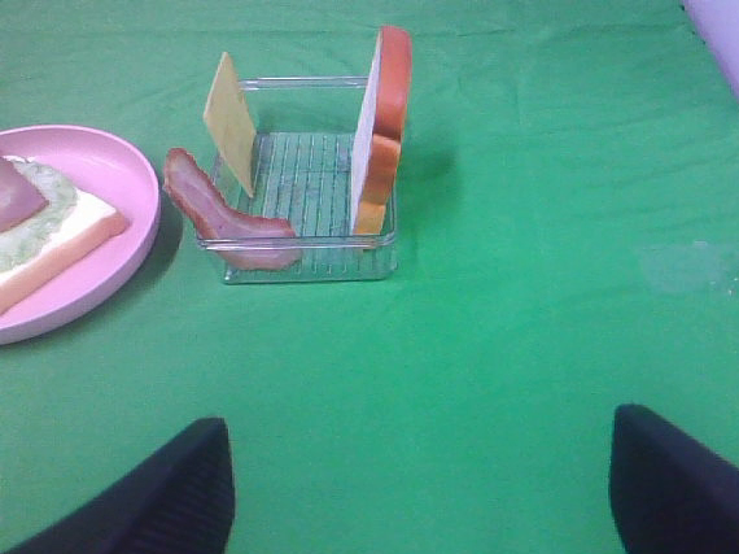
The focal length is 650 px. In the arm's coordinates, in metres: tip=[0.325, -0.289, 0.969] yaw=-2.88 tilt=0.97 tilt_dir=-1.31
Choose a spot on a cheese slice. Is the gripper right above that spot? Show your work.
Cheese slice: pixel (230, 104)
Spot straight below the gripper: below the picture
Gap right in the picture ≈ -0.137 m
Gap up in the picture ≈ 0.366 m
Picture right, in the arm's axes = (cos(yaw), sin(yaw)) = (cos(-2.88), sin(-2.88)) = (-0.966, -0.259)
Picture up, in the arm's axes = (-sin(yaw), cos(yaw)) = (0.259, -0.966)
Move = gap right × picture right + gap up × picture up = -0.137 × (-0.966, -0.259) + 0.366 × (0.259, -0.966) = (0.227, -0.318) m
Target = tip + move = (0.325, -0.289) + (0.227, -0.318) = (0.552, -0.607) m
Distance to move = √(0.227² + (-0.318)²) = 0.391 m
Lined up (within 0.02 m)? 0.391 ≥ 0.02, so no
